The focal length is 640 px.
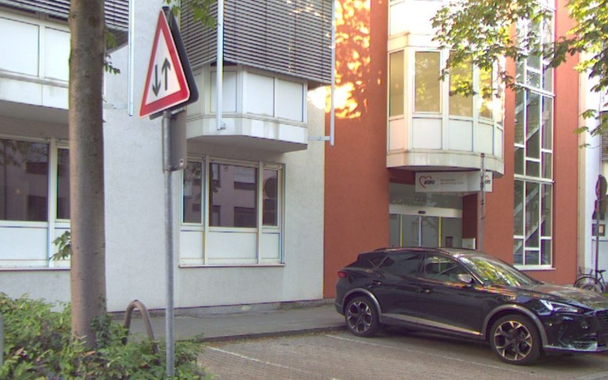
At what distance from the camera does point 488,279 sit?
9.79 meters

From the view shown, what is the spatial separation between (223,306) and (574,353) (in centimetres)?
615

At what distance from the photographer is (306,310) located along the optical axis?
1298 centimetres

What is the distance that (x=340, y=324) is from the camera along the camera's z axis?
11.7 meters

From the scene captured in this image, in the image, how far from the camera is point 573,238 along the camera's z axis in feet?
80.6

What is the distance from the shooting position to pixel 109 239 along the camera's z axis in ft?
35.8

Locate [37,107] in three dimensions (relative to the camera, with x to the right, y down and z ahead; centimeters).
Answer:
(-415, -126, 955)

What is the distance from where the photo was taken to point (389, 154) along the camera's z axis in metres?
16.9

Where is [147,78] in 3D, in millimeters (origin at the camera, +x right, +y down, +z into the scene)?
(-1190, -822, 4810)

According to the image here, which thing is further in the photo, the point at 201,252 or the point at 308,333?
the point at 201,252

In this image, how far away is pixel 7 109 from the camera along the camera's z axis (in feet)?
31.4

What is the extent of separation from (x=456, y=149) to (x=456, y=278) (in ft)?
24.5

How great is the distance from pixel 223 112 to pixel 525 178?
1717 centimetres

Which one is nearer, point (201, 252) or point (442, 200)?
point (201, 252)

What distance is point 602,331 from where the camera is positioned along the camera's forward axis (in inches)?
364

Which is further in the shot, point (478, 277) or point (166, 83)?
point (478, 277)

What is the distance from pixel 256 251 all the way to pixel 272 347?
450 centimetres

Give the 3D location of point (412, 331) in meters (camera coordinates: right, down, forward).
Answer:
(1.86, 2.38, 11.47)

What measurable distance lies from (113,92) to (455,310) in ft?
22.0

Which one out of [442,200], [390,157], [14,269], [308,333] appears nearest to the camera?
[14,269]

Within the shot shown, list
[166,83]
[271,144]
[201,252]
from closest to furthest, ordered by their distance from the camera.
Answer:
[166,83], [201,252], [271,144]

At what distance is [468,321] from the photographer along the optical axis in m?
9.78

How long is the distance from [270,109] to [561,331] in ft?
20.0
